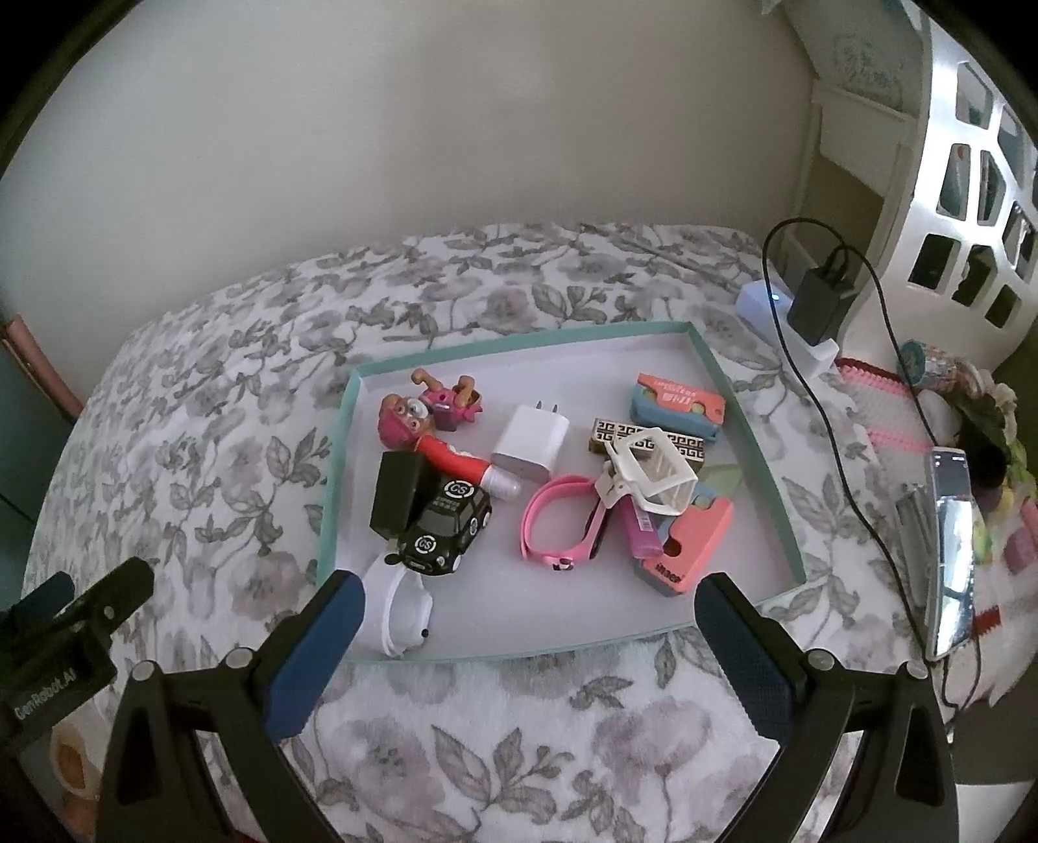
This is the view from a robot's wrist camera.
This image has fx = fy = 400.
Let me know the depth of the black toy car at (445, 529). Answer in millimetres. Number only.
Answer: 213
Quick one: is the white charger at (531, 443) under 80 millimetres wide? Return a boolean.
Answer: true
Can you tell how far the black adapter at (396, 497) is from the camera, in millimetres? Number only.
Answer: 229
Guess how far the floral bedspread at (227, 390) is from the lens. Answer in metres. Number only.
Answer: 0.36
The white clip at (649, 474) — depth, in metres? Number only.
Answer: 0.23
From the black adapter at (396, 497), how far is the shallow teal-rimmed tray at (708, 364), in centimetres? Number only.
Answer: 25
